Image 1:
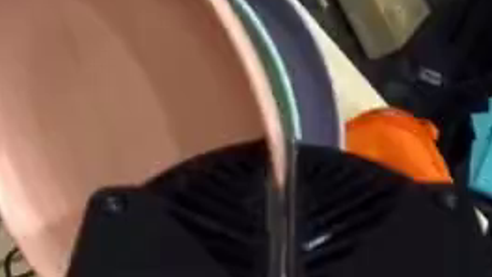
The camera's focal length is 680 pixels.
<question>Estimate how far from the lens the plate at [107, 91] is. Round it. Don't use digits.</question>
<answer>twenty-four centimetres</answer>
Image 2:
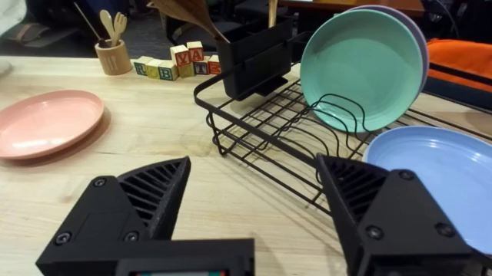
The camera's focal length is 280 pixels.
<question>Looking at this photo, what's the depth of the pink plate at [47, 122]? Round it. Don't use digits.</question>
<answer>forty-eight centimetres</answer>
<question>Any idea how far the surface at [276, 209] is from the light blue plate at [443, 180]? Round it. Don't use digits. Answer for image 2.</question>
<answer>twenty centimetres</answer>
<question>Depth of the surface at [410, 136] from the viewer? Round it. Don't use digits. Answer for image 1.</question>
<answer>forty-seven centimetres</answer>
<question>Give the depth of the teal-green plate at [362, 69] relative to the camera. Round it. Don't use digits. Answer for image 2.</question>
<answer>forty-two centimetres</answer>
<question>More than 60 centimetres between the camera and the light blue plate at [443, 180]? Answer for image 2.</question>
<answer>no</answer>
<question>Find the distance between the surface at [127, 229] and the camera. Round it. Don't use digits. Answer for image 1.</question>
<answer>sixteen centimetres</answer>
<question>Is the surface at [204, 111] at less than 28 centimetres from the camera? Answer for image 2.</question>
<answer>no</answer>
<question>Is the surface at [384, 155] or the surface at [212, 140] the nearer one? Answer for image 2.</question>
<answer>the surface at [384, 155]</answer>
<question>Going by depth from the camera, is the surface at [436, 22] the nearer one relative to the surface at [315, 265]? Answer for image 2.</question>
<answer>no</answer>
